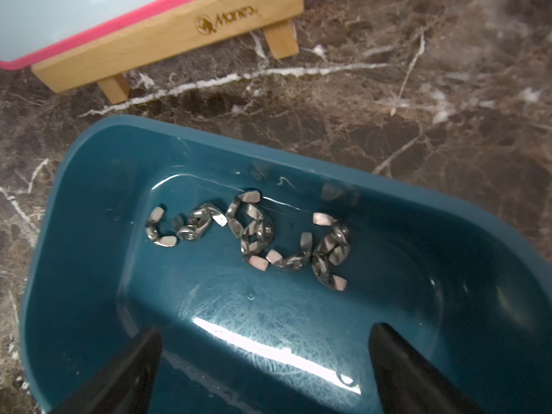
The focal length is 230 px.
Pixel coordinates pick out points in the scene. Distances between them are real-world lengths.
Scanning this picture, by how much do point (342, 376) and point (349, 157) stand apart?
13.1 centimetres

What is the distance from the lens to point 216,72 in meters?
0.19

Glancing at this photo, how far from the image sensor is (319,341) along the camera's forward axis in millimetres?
153

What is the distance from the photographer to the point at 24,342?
129 millimetres

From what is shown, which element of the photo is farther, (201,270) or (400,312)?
(201,270)

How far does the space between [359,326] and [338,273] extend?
32 mm

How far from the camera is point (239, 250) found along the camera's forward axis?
0.17 m

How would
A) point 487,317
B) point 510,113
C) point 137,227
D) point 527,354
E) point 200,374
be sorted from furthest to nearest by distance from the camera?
point 137,227 → point 200,374 → point 510,113 → point 487,317 → point 527,354

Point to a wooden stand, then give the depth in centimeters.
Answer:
(165,43), 14.0 centimeters

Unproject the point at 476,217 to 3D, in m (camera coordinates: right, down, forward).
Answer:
(0.068, 0.003, 0.084)

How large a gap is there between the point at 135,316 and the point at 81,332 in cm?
3.5

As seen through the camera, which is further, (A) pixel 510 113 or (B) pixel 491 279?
(A) pixel 510 113

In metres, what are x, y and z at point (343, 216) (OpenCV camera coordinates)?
(0.042, 0.006, 0.150)

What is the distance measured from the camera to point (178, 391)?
0.502 feet

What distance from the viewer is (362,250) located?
0.494ft

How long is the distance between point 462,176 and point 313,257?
9.9 centimetres

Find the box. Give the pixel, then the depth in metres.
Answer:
(82, 250), 0.153 metres

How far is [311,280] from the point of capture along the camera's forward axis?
15.7 centimetres

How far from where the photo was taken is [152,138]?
13.3 cm
